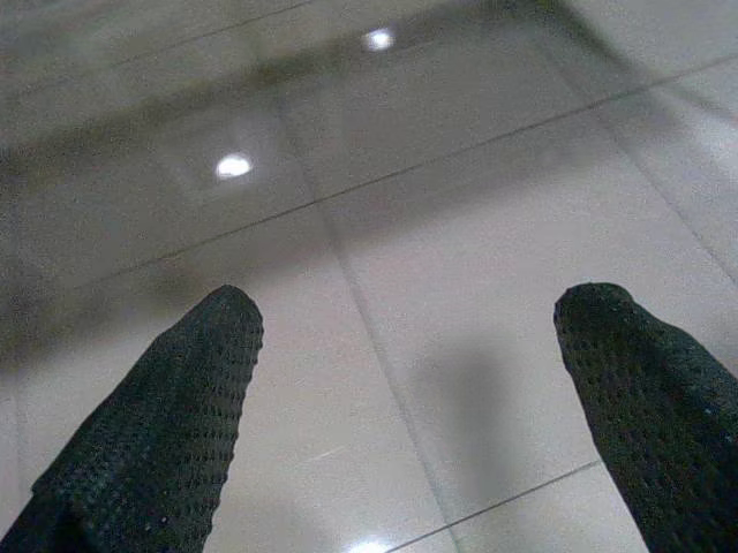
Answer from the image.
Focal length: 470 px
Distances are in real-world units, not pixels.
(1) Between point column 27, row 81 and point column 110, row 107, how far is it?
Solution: approximately 18.8 cm
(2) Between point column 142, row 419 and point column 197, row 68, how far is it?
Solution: approximately 94.1 cm
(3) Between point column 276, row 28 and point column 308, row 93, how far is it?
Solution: approximately 16.7 cm
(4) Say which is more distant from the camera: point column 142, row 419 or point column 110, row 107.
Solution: point column 110, row 107
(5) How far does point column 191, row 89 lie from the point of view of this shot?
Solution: approximately 84.8 cm
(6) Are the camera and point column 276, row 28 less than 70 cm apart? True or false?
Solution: false
